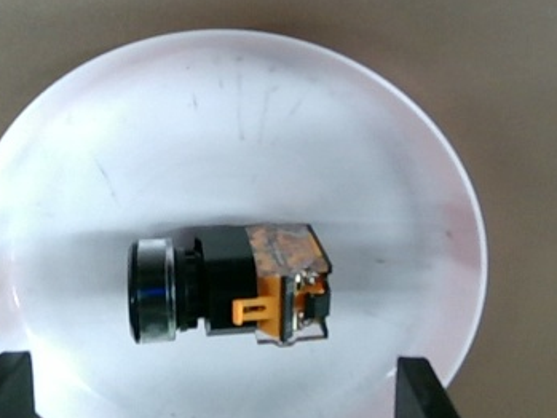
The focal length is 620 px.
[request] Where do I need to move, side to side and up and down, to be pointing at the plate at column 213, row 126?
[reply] 6 millimeters left and 60 millimeters up
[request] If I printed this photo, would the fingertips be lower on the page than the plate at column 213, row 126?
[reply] yes
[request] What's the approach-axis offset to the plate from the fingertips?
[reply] 63 millimeters
